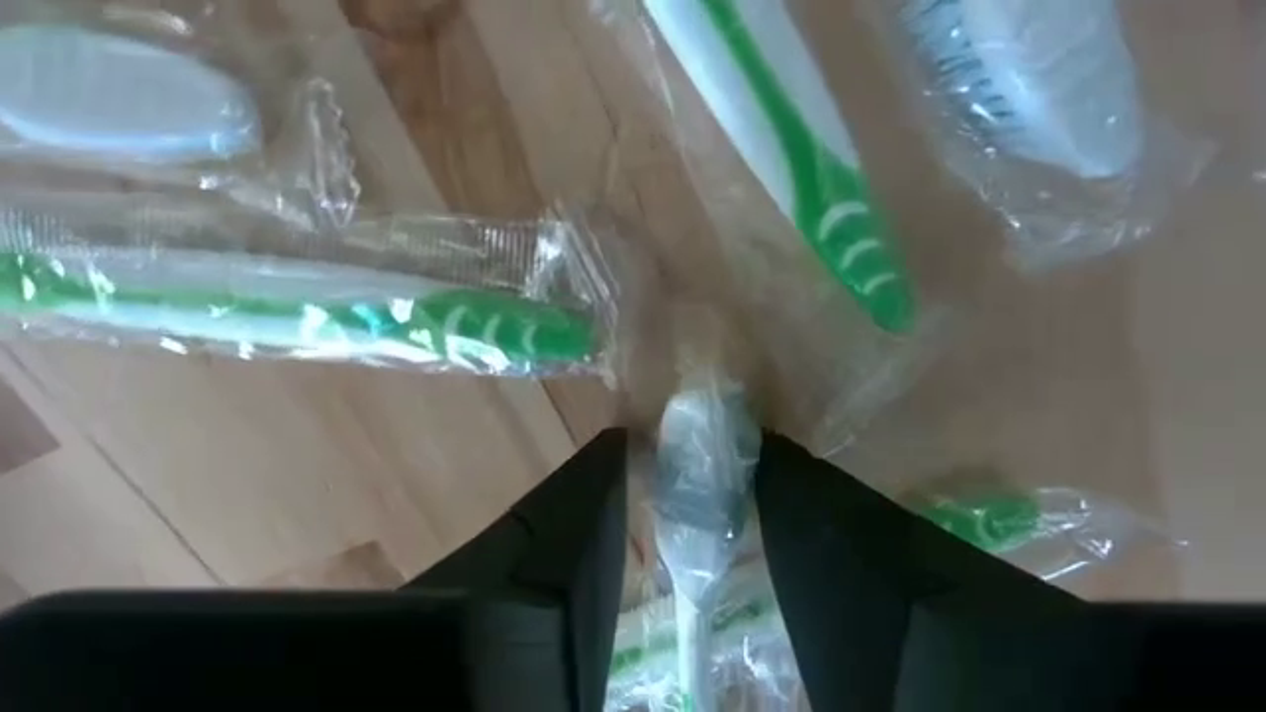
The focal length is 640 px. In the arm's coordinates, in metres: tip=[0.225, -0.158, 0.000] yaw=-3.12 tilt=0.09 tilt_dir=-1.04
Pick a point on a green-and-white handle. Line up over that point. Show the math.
Green-and-white handle: pixel (744, 616)
Going straight down, the gripper lands at: (695, 473)
Gap right in the picture: about 0.008 m
Gap up in the picture: about -0.022 m
Picture right, in the arm's axes = (cos(yaw), sin(yaw)) = (cos(-3.12), sin(-3.12)) = (-1.000, -0.022)
Picture up, in the arm's axes = (-sin(yaw), cos(yaw)) = (0.022, -1.000)
Move = gap right * picture right + gap up * picture up = 0.008 * (-1.000, -0.022) + (-0.022) * (0.022, -1.000) = (-0.008, 0.022) m
New position = tip + move = (0.225, -0.158) + (-0.008, 0.022) = (0.217, -0.136) m
Length of the move = sqrt((-0.008)^2 + 0.022^2) = 0.023 m
Lined up already (within 0.02 m)? 0.023 >= 0.02, so no
